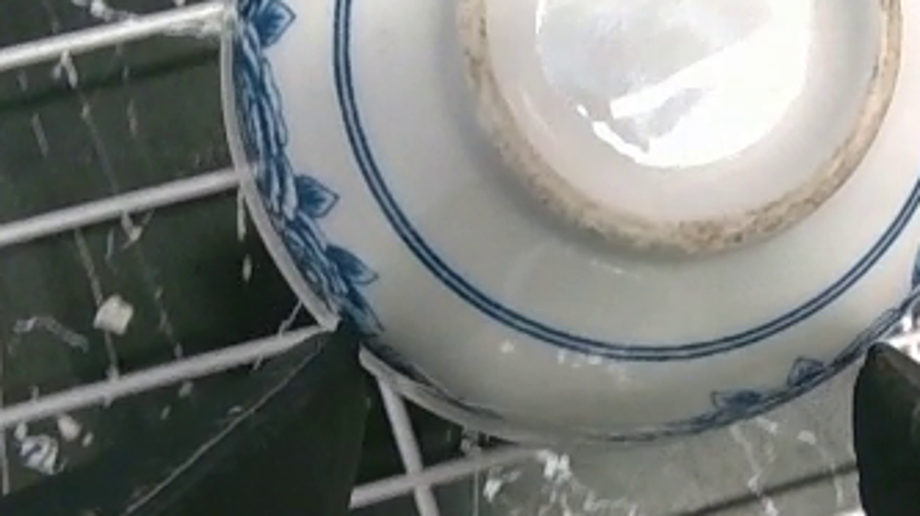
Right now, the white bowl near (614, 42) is 5.3 cm from the gripper tips.
